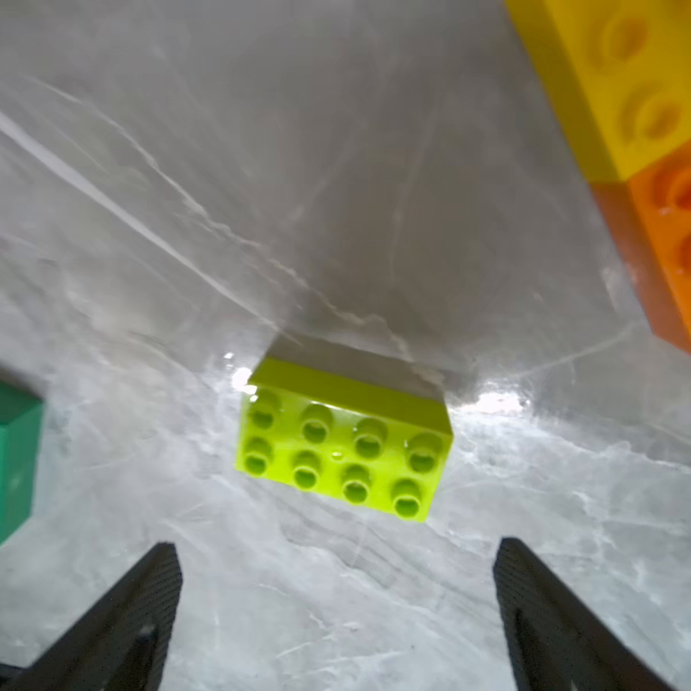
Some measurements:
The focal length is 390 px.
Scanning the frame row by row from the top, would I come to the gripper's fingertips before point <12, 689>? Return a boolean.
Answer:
True.
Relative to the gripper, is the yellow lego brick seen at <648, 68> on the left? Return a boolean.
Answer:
false
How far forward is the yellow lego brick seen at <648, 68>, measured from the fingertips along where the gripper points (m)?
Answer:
Approximately 0.031 m.
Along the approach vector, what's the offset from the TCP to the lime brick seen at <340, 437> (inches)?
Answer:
Roughly 1.1 in ahead of the tips.
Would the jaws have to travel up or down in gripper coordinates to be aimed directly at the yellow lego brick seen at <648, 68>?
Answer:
It's up in the gripper's frame.
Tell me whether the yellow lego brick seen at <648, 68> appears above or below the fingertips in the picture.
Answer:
The yellow lego brick seen at <648, 68> appears above the fingertips in the picture.
